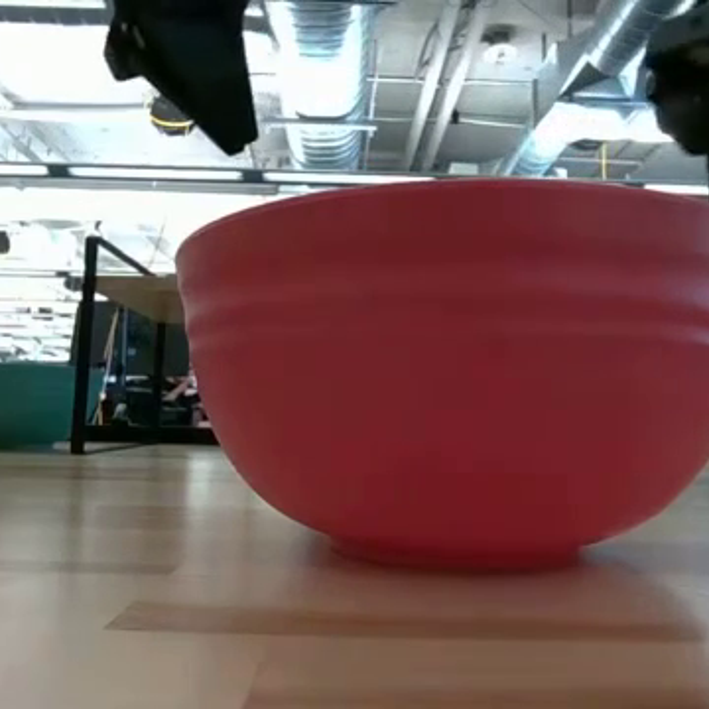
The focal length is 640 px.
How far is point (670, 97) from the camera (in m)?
0.37
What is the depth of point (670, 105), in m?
0.37
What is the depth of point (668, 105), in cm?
36.9
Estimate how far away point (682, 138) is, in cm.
39.3
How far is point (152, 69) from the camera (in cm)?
35.4
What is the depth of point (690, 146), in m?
0.40
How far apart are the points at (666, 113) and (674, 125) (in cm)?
1.6
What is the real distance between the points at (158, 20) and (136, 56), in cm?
5.6
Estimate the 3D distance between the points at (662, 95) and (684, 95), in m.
0.01
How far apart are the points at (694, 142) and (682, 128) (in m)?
0.02
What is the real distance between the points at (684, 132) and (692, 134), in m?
0.005
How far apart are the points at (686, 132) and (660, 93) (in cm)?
3.4
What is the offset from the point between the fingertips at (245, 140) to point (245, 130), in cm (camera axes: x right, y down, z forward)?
0.3, 0.0, -1.6
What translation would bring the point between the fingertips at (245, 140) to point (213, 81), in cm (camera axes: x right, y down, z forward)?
-1.1, -2.0, -3.2
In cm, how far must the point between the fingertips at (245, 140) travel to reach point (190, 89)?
4.2
